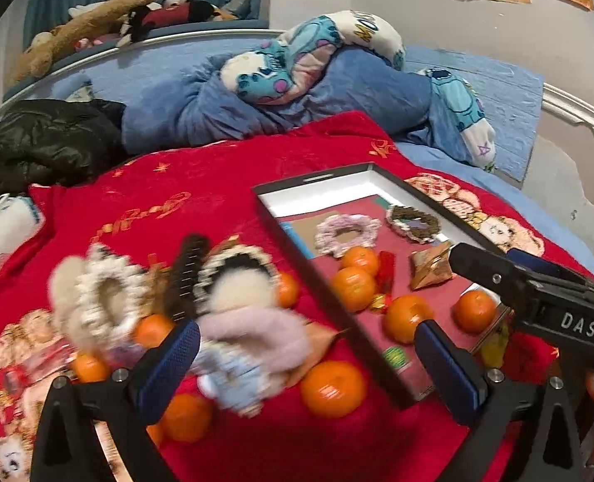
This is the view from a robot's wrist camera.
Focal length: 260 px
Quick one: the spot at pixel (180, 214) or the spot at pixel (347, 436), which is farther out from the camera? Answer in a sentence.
The spot at pixel (180, 214), it's more distant.

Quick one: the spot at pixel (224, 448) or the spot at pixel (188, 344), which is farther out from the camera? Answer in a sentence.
The spot at pixel (224, 448), it's more distant.

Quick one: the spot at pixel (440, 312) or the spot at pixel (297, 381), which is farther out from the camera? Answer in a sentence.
The spot at pixel (440, 312), it's more distant.

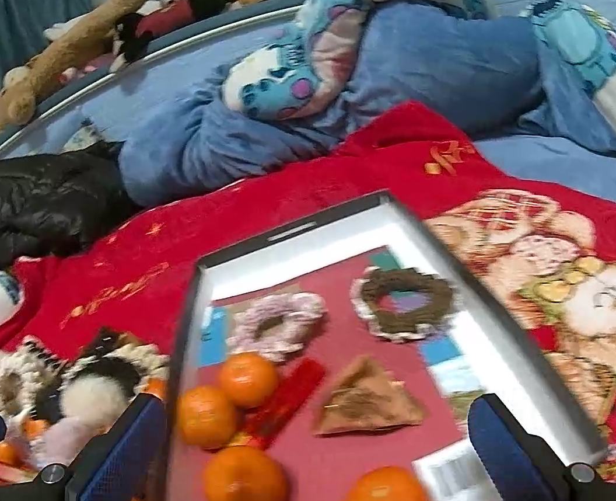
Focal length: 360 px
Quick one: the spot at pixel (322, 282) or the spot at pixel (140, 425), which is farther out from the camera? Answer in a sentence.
The spot at pixel (322, 282), it's more distant.

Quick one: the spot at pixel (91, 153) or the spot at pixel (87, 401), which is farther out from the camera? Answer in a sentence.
The spot at pixel (91, 153), it's more distant.

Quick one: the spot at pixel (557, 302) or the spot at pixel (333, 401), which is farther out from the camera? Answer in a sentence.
The spot at pixel (557, 302), it's more distant.

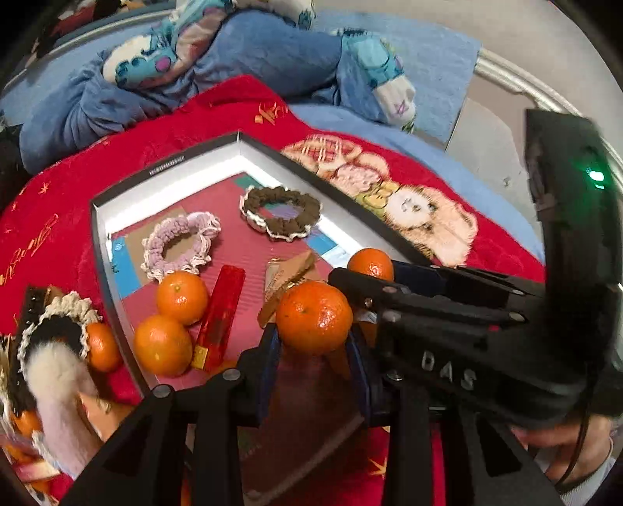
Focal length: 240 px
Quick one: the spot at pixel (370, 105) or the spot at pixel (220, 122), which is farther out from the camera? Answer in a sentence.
The spot at pixel (370, 105), it's more distant.

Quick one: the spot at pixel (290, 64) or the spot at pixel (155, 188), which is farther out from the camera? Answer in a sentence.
The spot at pixel (290, 64), it's more distant.

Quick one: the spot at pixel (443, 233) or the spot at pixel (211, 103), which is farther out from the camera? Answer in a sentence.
The spot at pixel (211, 103), it's more distant.

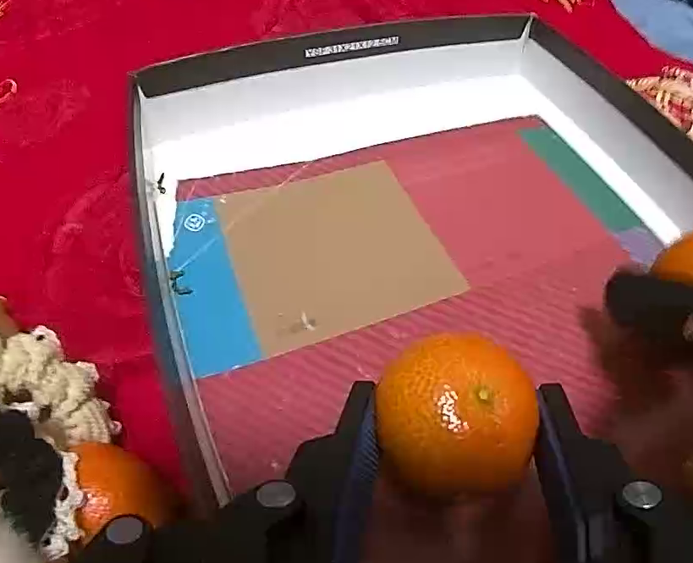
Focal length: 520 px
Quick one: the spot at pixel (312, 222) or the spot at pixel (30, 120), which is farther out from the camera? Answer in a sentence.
The spot at pixel (30, 120), it's more distant.

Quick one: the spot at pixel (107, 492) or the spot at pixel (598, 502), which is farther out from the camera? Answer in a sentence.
The spot at pixel (107, 492), it's more distant.

